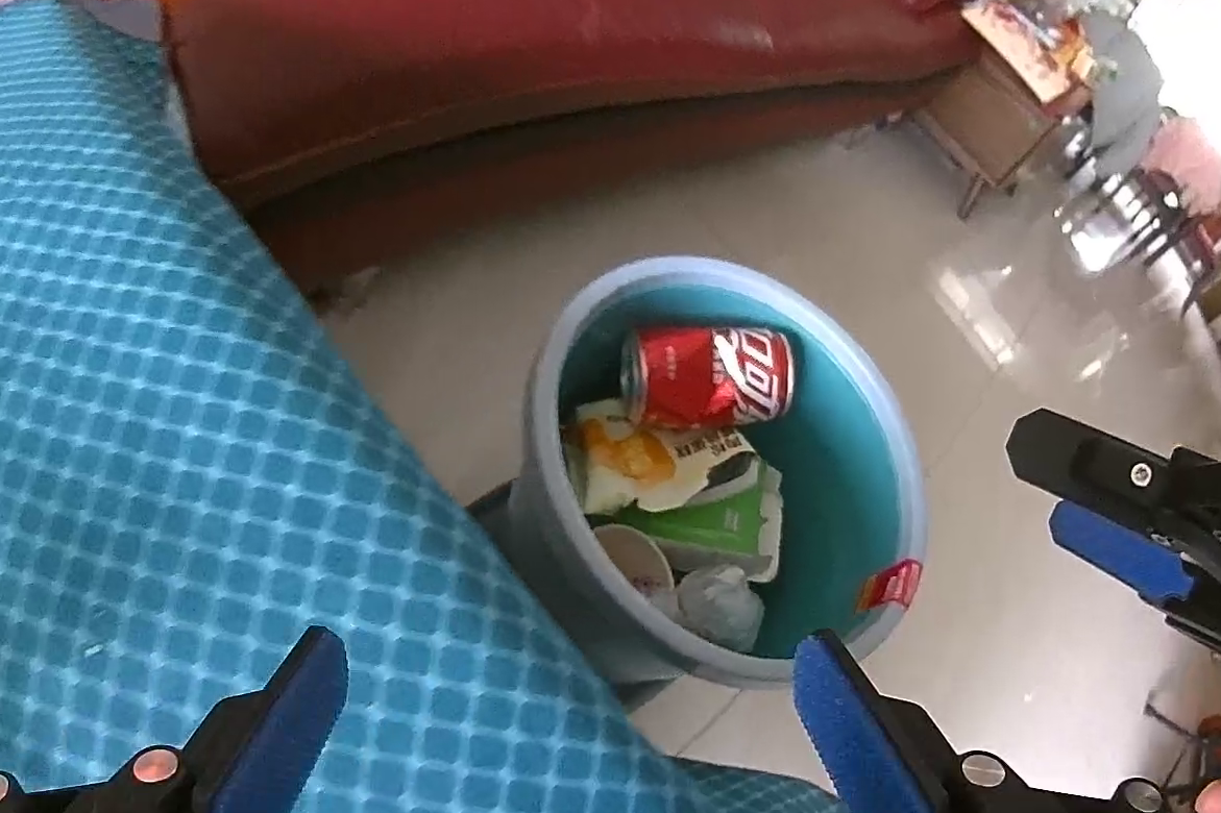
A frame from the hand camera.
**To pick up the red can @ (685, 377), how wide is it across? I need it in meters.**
~0.056 metres

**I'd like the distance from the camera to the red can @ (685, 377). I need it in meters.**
~0.348 metres

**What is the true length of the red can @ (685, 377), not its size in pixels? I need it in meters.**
~0.100 metres

